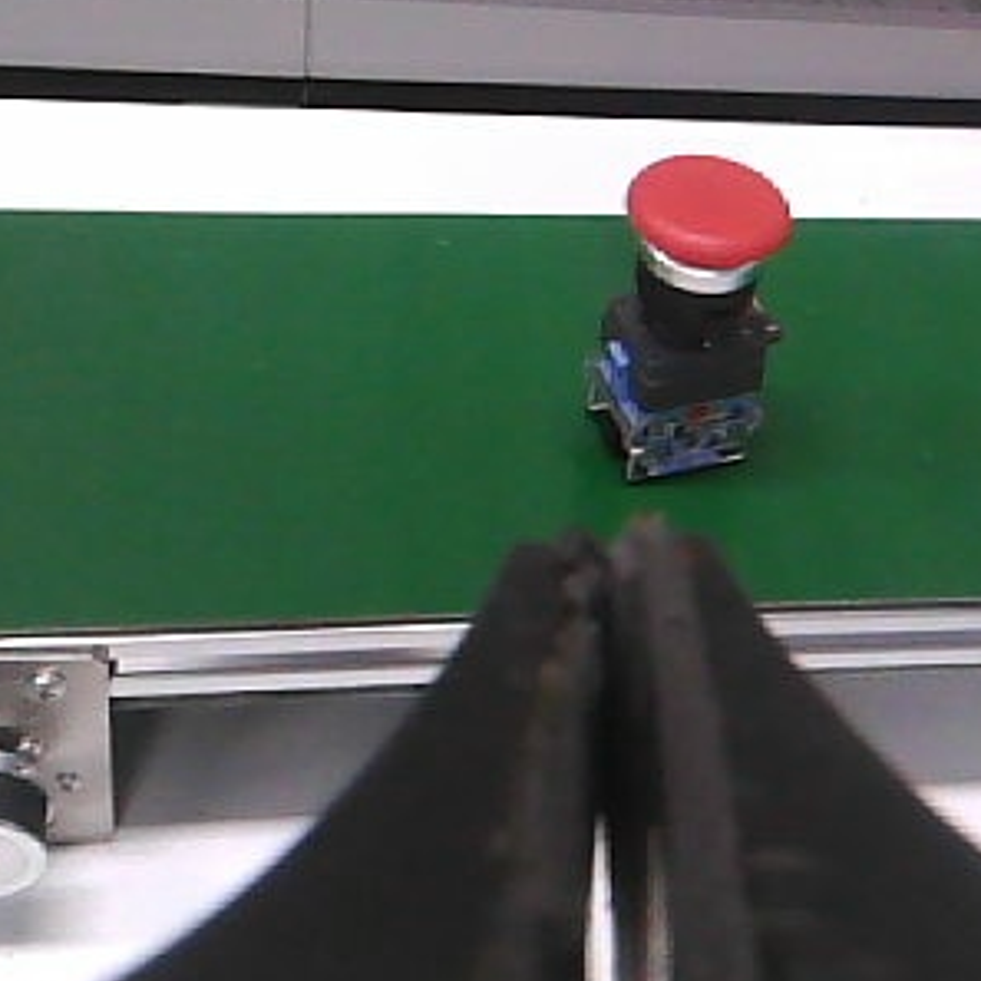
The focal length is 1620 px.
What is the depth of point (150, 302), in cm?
42.9
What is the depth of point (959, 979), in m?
0.065
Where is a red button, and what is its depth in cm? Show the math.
Location: (708, 213)
Endpoints: (629, 213), (787, 213)
Size in pixels = 787 - 629 = 158 px
Real size ≈ 3.6 cm
Distance from the camera = focal length · real size / size in pixels = 1620 · 3.6 / 158 = 36.9 cm
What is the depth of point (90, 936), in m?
0.364
